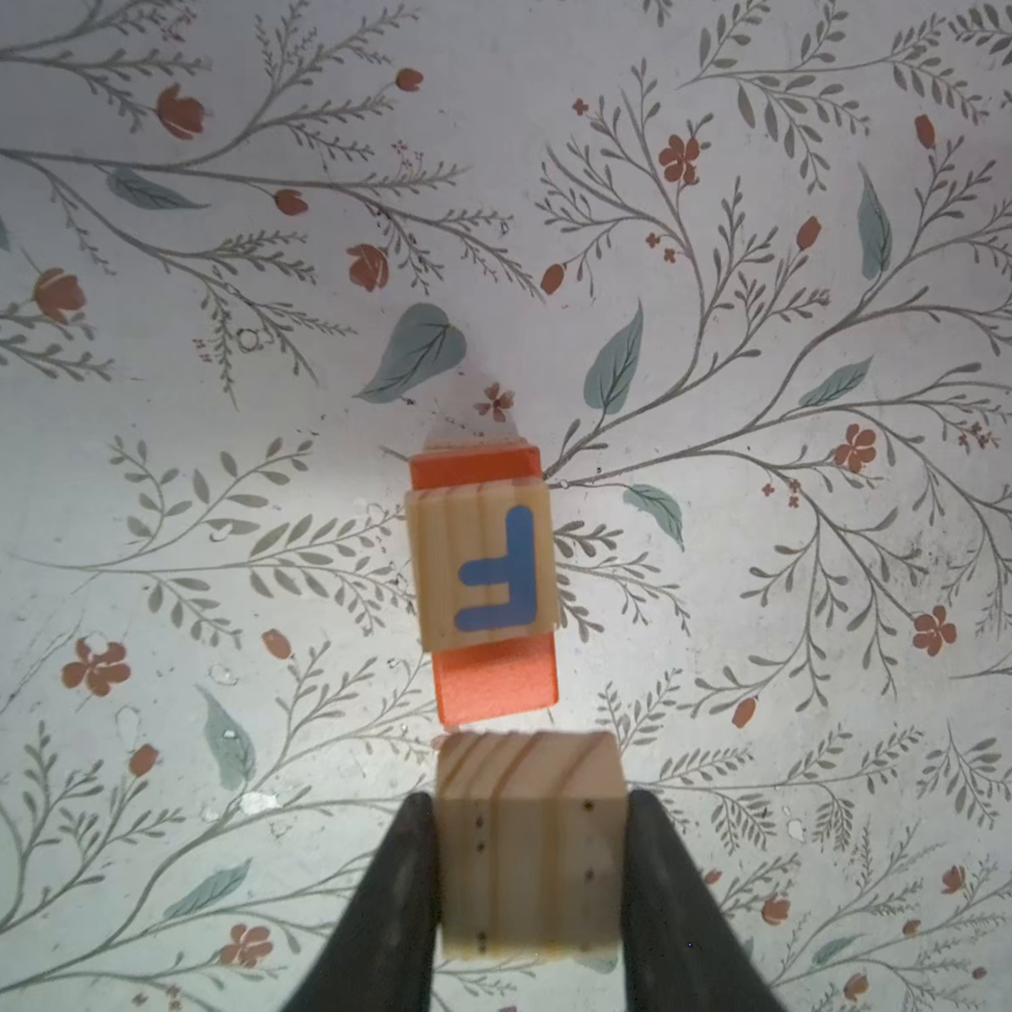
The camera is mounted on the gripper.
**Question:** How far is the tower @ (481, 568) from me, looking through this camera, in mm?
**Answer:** 116 mm

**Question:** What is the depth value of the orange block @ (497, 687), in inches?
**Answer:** 5.4 in

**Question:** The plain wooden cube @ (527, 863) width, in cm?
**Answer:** 2.7 cm

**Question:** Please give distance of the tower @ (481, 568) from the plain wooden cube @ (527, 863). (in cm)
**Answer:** 5.0 cm

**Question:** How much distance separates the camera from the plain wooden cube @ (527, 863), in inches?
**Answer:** 3.3 in

